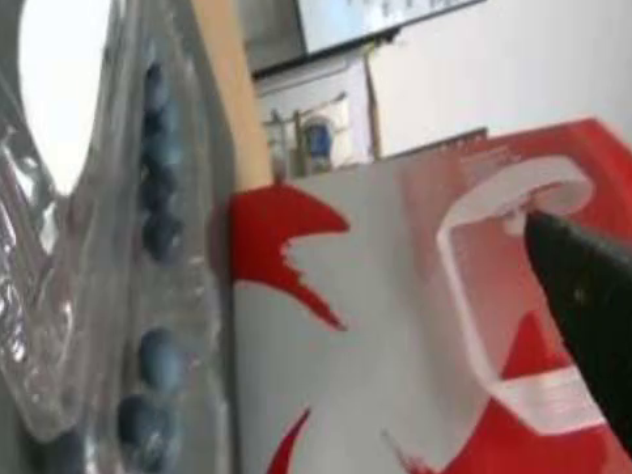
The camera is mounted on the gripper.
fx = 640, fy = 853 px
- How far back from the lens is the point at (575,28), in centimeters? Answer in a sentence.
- In camera coordinates, the point at (575,28) has a depth of 325.6 centimeters.
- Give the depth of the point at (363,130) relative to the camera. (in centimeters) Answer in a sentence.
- Seen from the camera, the point at (363,130) lies at a depth of 325.3 centimeters.
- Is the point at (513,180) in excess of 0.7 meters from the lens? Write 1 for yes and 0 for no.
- 0
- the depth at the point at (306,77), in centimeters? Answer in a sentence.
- The depth of the point at (306,77) is 326.0 centimeters.
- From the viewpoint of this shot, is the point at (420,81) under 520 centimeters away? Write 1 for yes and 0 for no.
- 1
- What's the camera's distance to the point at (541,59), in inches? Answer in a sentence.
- The depth of the point at (541,59) is 132.2 inches.
